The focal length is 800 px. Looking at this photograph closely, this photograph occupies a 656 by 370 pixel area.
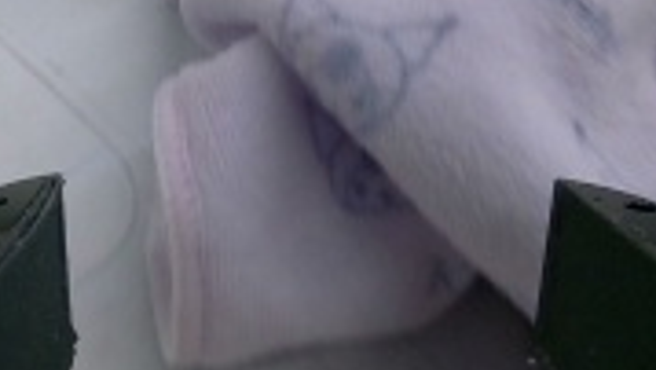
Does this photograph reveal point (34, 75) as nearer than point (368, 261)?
No

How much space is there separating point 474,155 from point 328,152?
34 mm

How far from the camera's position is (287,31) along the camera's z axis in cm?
15.5

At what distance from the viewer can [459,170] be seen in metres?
0.139

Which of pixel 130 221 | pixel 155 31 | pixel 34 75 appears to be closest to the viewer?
pixel 130 221

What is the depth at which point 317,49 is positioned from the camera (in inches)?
6.02

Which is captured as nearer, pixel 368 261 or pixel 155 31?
pixel 368 261

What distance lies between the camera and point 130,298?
0.517 feet

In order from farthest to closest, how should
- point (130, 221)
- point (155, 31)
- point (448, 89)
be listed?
1. point (155, 31)
2. point (130, 221)
3. point (448, 89)

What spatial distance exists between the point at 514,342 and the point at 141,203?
0.289 ft

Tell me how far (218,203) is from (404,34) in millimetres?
48

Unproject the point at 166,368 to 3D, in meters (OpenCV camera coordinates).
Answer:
(-0.031, 0.035, 0.150)

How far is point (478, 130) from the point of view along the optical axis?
0.141 metres

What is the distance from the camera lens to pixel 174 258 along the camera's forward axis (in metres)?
0.143

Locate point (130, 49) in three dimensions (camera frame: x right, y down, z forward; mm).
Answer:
(-53, -36, 209)

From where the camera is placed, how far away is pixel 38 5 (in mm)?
211

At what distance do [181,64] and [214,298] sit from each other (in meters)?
0.088

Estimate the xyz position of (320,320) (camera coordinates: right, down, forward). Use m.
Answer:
(-0.002, 0.027, 0.157)

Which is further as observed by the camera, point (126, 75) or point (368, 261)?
point (126, 75)

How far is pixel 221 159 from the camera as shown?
5.87 inches

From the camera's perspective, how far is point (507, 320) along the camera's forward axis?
0.606 feet

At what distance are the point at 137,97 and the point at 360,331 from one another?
0.271 feet
